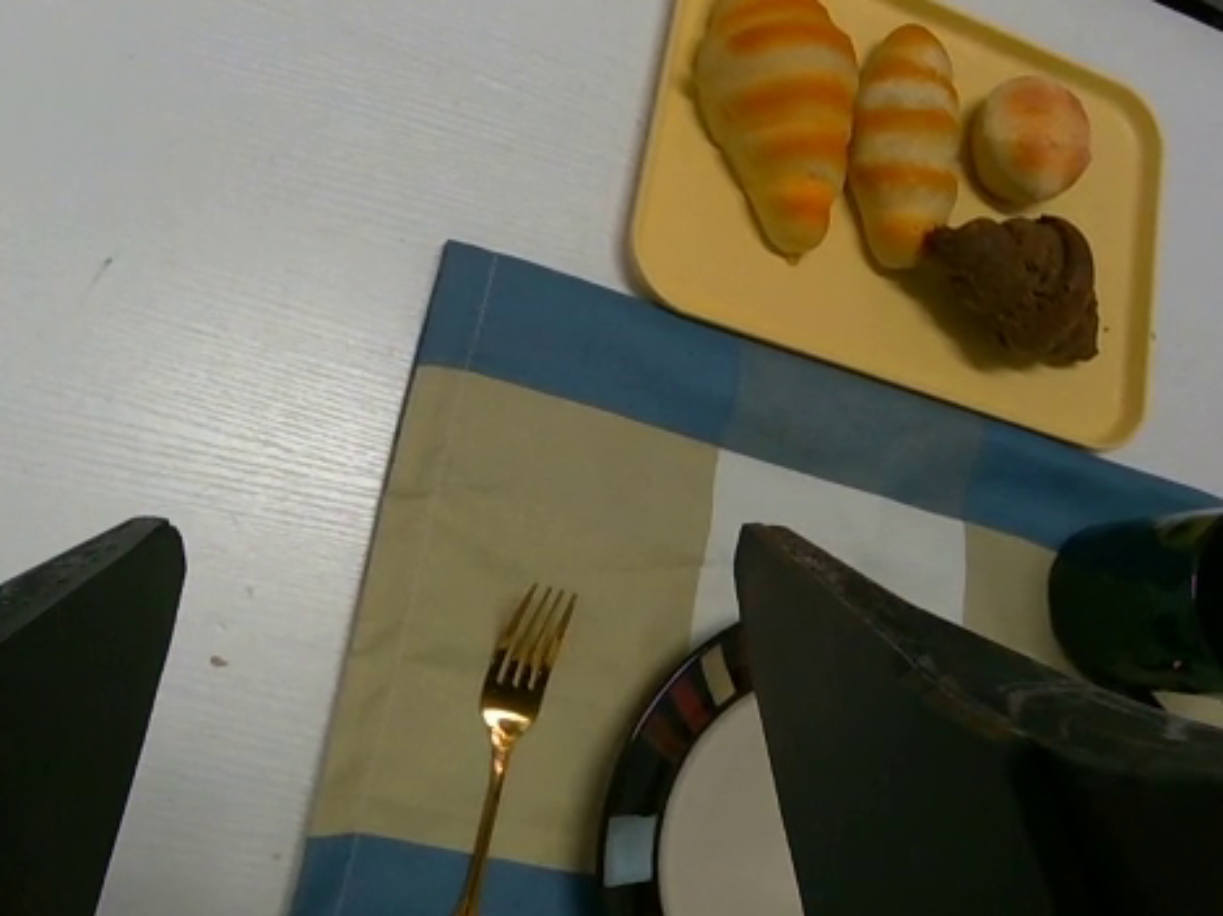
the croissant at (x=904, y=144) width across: 5.3 centimeters
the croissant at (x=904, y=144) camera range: 50.1 centimeters
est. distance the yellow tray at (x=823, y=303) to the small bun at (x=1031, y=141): 14.3 centimeters
